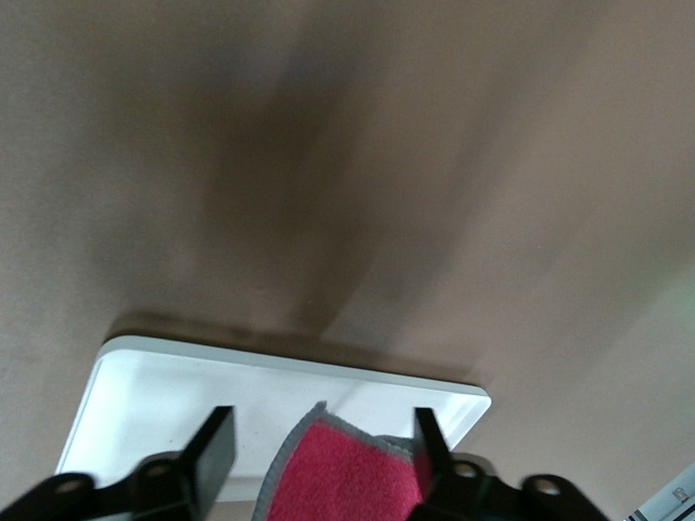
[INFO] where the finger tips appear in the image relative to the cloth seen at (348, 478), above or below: above
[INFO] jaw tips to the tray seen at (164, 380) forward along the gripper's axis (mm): 20
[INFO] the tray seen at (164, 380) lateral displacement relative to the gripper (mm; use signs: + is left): 71
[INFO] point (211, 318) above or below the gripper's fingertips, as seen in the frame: above
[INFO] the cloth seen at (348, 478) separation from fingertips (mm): 26
